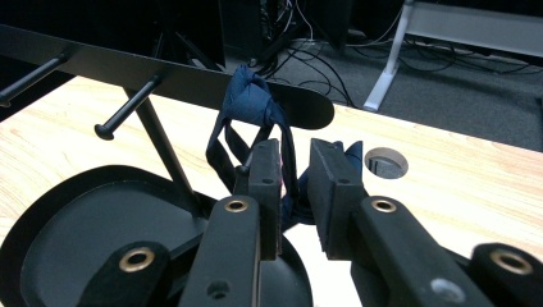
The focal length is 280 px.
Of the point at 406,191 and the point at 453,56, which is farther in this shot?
the point at 453,56

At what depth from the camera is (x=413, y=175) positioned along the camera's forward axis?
313mm

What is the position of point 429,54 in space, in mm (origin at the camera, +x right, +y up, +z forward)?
(960, 603, 1662)

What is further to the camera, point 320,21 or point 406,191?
point 320,21

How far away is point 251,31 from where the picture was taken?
143.7 cm

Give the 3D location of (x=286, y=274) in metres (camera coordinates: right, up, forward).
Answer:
(0.014, -0.107, 0.247)

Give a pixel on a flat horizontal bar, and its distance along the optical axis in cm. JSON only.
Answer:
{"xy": [162, 73], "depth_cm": 13.9}

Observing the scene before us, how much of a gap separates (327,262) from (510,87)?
1710 millimetres

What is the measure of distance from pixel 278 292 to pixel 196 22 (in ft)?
4.751

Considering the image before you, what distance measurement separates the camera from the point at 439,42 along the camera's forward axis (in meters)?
1.648

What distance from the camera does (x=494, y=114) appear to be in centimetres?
129.2

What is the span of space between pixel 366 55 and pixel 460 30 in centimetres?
52.5

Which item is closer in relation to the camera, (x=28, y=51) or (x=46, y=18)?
(x=28, y=51)

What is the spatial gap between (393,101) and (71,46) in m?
1.451

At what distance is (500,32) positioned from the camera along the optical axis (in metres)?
1.191

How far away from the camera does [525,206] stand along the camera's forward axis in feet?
0.917

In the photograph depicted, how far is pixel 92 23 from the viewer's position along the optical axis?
101.7 centimetres

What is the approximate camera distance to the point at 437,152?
33.4 cm
